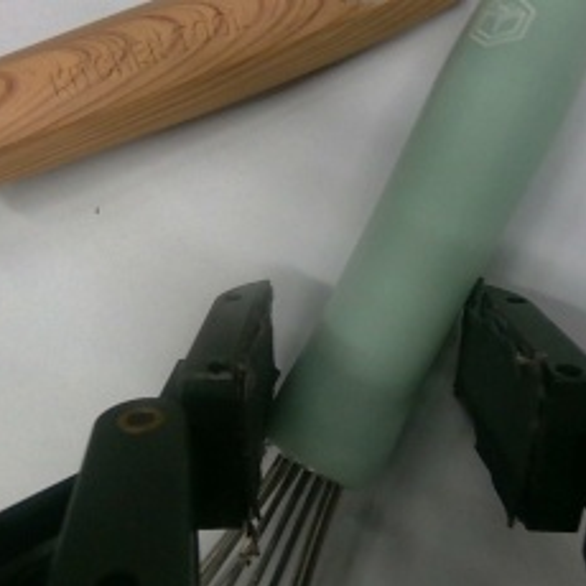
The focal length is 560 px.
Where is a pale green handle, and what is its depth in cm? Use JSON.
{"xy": [510, 77], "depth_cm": 10.1}
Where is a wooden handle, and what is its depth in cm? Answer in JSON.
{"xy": [177, 57], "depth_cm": 10.6}
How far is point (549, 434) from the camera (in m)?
0.069
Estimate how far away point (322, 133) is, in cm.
12.2
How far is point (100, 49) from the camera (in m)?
0.105
